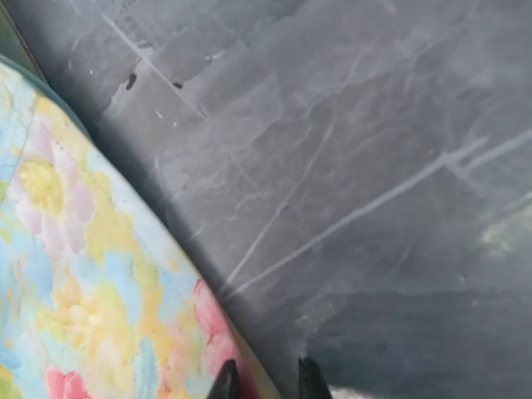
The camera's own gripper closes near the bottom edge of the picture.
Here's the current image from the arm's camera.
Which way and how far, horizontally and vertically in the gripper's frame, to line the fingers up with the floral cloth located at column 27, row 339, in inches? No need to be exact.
4 in left, 1 in down
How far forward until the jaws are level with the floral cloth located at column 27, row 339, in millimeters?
~36 mm
